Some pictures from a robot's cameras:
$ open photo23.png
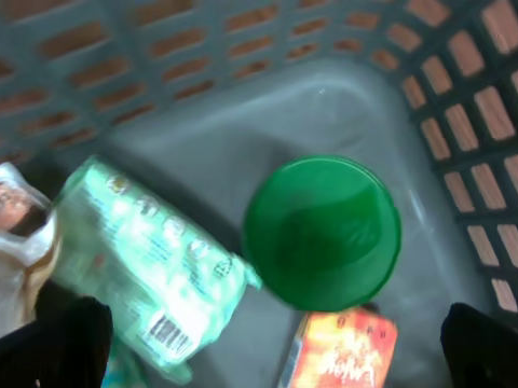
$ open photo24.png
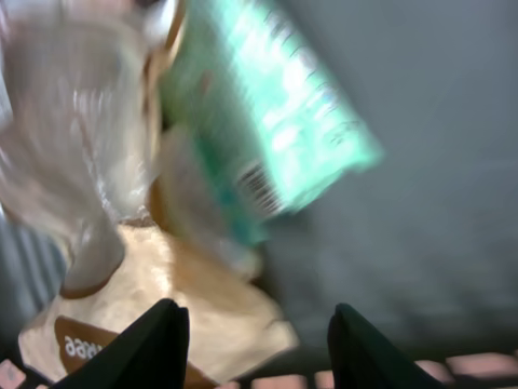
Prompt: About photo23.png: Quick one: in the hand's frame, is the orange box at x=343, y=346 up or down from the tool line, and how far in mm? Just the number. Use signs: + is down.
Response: 91

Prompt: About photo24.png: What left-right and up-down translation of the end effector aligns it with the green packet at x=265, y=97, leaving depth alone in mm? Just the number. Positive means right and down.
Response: [5, -41]

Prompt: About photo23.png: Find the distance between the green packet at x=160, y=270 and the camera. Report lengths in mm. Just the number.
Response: 194

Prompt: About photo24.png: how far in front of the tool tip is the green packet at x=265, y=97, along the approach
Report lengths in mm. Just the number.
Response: 97

